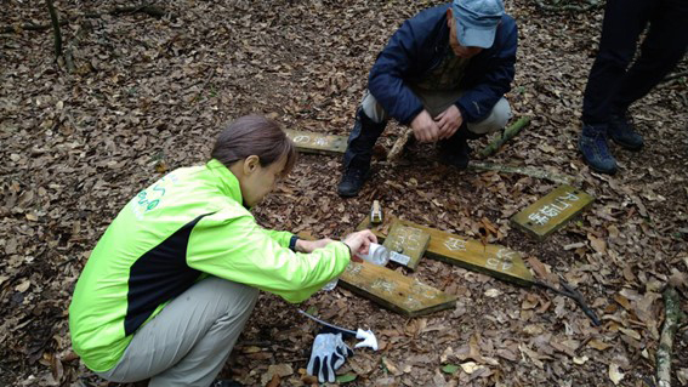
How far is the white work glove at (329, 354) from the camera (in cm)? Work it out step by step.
Edge pixels: (329, 332), (329, 382)
Physical size ~ 28.7 cm
Size in the image = 382 - 332 = 50 px
Focal length ~ 450 px
Depth = focal length * physical size / size in the image = 450 * 28.7 / 50 = 258.3 cm
